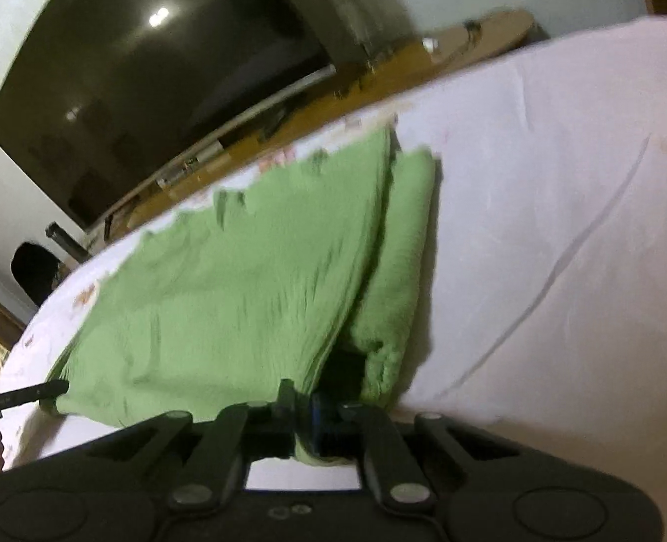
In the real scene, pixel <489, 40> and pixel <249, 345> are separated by 0.78 meters, point to point.
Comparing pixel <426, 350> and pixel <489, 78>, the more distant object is pixel <489, 78>.
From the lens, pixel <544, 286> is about 0.15 meters away.
